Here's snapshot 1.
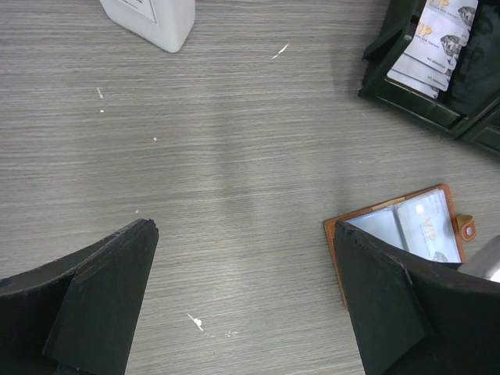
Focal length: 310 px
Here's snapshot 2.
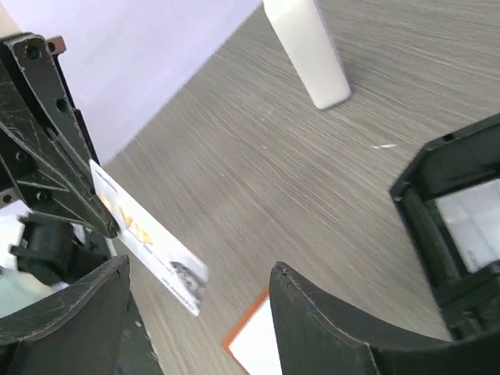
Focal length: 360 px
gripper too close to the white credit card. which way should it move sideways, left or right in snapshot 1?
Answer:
Left.
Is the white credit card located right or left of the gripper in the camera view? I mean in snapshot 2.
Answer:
Left.
